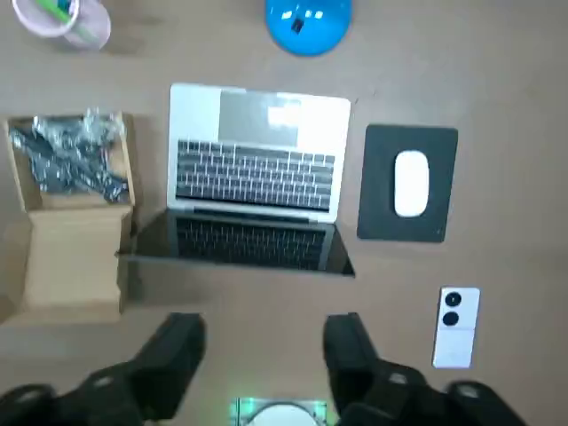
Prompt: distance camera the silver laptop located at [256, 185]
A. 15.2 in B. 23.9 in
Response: B

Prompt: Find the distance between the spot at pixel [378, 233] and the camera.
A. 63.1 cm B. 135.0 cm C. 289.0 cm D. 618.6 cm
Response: A

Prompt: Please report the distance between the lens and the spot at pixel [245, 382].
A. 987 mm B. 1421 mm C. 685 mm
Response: C

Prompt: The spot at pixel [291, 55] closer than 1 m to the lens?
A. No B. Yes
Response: B

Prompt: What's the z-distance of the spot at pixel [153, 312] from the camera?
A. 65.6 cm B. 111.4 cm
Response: A

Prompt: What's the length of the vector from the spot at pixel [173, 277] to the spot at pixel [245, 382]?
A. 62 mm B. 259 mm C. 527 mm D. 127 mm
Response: B

